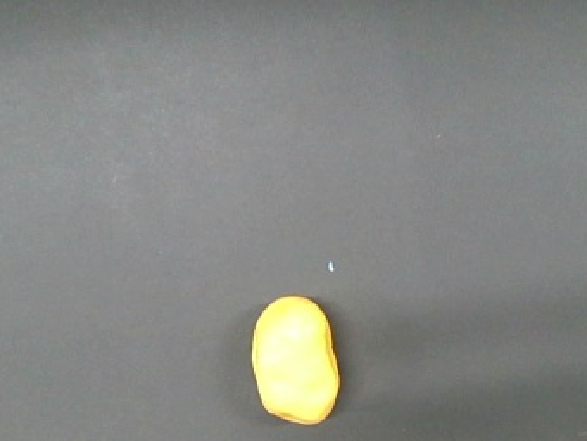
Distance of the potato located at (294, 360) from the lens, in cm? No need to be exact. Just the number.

46

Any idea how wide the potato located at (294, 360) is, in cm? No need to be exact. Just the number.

6

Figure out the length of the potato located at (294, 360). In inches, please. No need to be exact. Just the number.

4

